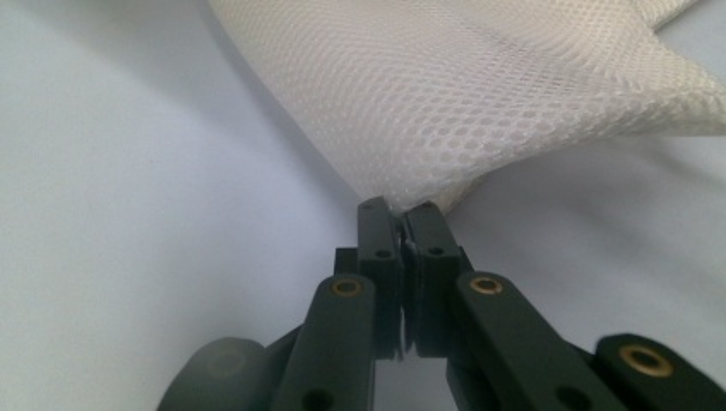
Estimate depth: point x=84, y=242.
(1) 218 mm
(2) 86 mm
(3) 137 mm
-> (3) 137 mm
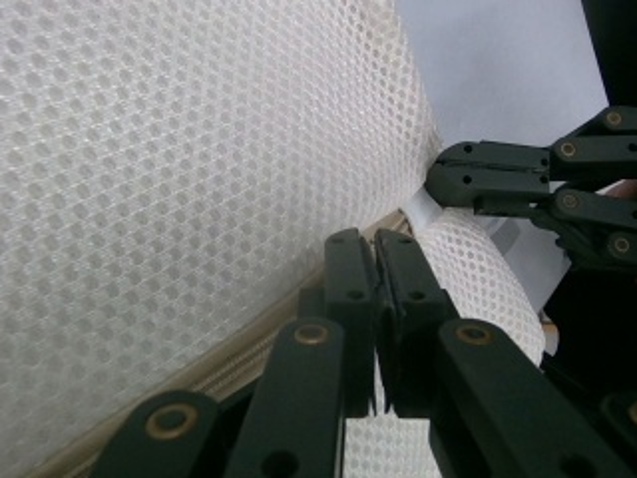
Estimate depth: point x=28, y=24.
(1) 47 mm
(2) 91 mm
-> (2) 91 mm
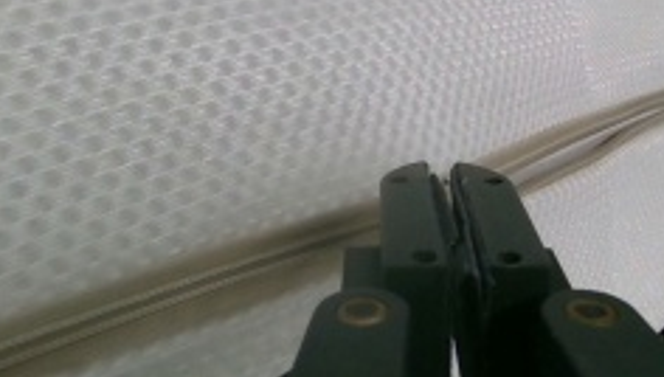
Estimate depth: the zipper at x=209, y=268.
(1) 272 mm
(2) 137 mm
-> (2) 137 mm
